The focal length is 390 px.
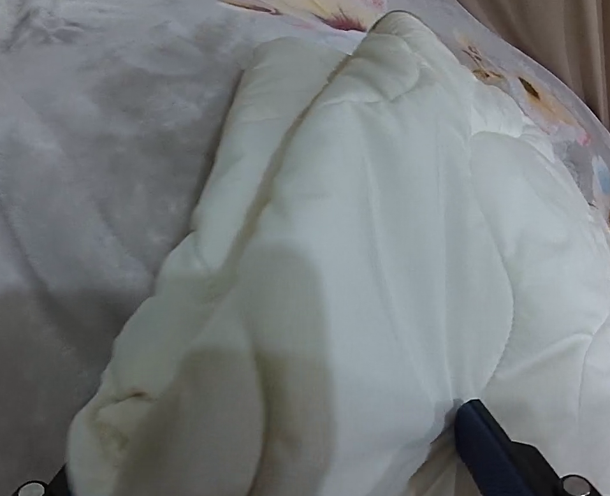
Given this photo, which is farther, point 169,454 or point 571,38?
point 571,38

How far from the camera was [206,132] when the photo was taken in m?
0.181

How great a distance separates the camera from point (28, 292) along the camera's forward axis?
0.358 ft

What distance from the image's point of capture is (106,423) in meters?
0.071

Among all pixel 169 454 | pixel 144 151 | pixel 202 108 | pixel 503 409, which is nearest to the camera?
pixel 169 454

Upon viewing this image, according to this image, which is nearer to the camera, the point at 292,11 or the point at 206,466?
the point at 206,466

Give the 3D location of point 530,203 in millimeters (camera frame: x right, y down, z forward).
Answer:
(90, -20, 138)

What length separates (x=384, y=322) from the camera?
0.090 metres

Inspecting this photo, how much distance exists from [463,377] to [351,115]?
83 mm

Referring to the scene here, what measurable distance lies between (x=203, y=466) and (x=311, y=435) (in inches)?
0.89

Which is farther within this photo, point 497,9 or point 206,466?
point 497,9

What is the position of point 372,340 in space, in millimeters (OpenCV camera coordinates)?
(15, 21, 86)

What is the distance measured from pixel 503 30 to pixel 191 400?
2.243 ft

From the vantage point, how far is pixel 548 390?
112 millimetres

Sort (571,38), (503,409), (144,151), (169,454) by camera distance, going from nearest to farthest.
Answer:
(169,454)
(503,409)
(144,151)
(571,38)

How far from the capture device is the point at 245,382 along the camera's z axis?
7.4 cm

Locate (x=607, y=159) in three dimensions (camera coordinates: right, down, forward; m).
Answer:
(0.453, -0.151, 0.453)

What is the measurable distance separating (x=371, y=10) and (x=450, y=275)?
381 mm

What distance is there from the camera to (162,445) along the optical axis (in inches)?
2.63

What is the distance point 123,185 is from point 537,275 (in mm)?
164

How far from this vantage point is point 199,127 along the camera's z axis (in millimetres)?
181

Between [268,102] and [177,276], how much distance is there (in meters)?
0.079

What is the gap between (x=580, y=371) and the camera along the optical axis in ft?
0.390
